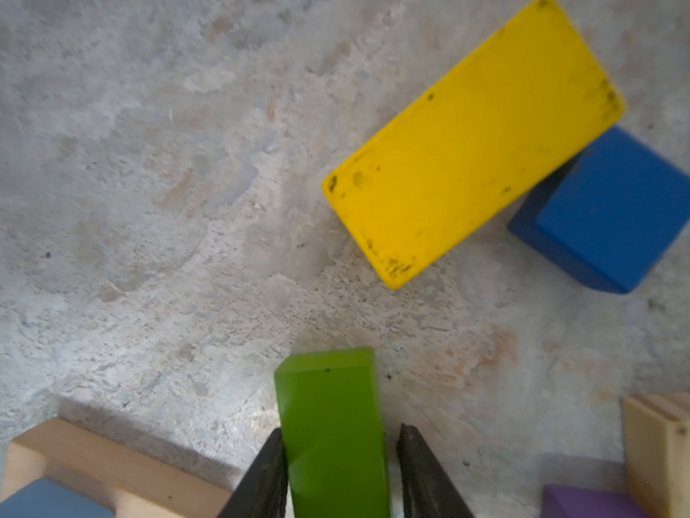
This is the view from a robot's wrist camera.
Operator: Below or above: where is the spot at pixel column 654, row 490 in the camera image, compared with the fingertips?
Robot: below
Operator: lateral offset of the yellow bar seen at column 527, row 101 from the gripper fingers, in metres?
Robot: 0.039 m right
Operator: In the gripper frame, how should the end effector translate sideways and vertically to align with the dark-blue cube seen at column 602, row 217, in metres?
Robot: 0.065 m right, then 0.068 m up
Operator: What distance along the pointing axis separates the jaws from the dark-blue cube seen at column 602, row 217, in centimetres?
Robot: 0.8 cm
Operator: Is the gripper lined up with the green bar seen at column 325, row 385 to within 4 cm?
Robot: yes
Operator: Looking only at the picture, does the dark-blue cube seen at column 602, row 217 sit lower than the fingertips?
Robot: no
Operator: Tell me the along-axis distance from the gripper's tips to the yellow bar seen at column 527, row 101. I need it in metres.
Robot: 0.007 m
